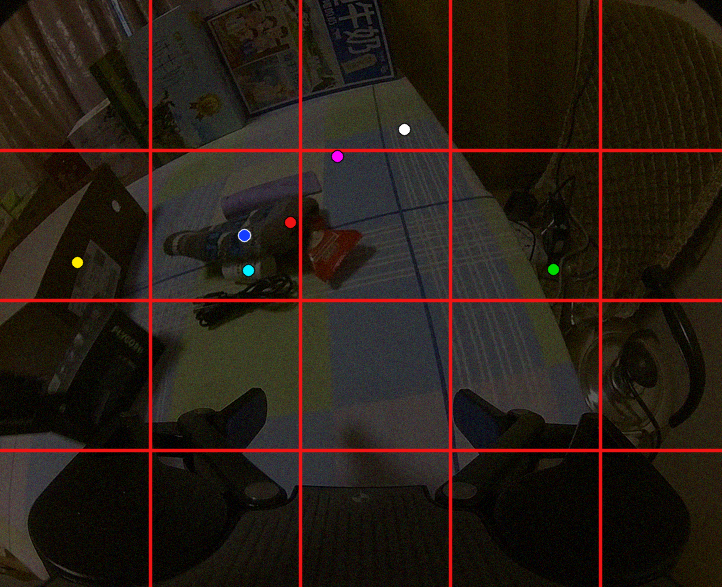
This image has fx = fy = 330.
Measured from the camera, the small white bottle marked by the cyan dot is 282 millimeters away.
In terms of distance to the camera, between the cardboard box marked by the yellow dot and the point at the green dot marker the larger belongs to the point at the green dot marker.
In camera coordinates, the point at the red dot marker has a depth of 265 millimeters.
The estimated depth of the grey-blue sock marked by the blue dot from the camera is 267 millimeters.
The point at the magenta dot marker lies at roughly 384 millimeters from the camera.
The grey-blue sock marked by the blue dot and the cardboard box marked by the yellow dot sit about 221 millimeters from each other.
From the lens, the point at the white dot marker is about 388 millimeters away.
